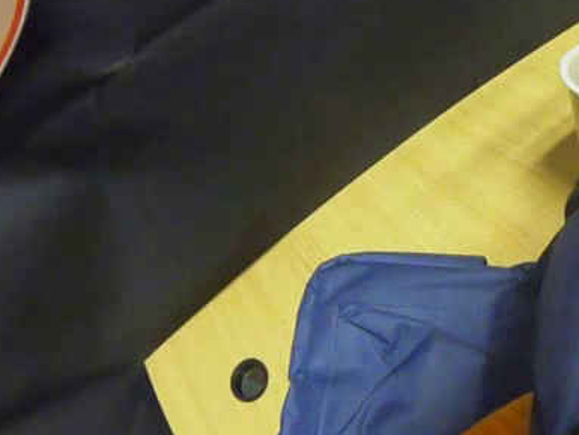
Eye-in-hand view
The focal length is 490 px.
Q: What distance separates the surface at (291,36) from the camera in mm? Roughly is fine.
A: 405 mm
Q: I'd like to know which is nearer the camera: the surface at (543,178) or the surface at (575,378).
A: the surface at (575,378)
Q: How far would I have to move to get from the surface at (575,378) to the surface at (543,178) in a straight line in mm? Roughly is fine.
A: 410 mm
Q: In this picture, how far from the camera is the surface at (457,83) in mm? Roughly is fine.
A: 551 mm
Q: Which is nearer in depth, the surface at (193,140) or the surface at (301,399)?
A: the surface at (301,399)
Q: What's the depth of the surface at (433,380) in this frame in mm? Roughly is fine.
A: 314 mm
